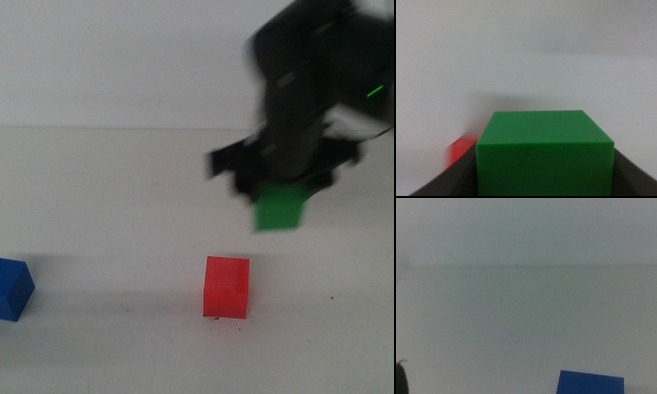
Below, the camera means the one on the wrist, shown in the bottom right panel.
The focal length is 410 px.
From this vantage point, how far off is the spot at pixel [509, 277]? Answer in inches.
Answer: 23.9 inches
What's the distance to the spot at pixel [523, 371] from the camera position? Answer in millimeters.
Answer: 419 millimeters
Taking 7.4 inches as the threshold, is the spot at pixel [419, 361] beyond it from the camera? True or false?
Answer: True
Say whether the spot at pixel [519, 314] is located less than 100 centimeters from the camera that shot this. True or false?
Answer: True
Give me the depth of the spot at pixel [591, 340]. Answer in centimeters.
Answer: 46.5 centimeters
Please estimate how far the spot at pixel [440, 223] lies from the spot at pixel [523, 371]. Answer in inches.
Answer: 11.5 inches
